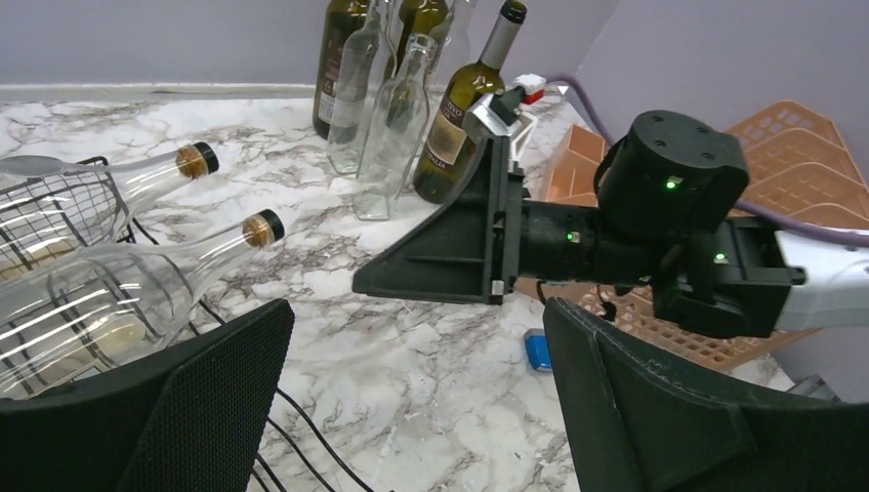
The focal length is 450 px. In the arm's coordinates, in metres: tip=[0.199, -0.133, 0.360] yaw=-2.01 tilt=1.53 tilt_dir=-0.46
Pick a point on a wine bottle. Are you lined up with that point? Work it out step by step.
Wine bottle: pixel (68, 212)
Spot straight below the gripper: (312, 489)
Error right in the image ≈ -0.234 m
Error up in the image ≈ 0.169 m
Image right, in the arm's axes = (cos(yaw), sin(yaw)) = (cos(-2.01), sin(-2.01)) = (-0.425, -0.905)
Image up, in the arm's axes = (-sin(yaw), cos(yaw)) = (0.905, -0.425)
Move = error right × image right + error up × image up = -0.234 × (-0.425, -0.905) + 0.169 × (0.905, -0.425) = (0.252, 0.140) m
Target = tip + move = (0.199, -0.133) + (0.252, 0.140) = (0.451, 0.007) m
Distance to move = √(0.252² + 0.140²) = 0.288 m
Lined up (within 0.02 m)? 0.288 ≥ 0.02, so no
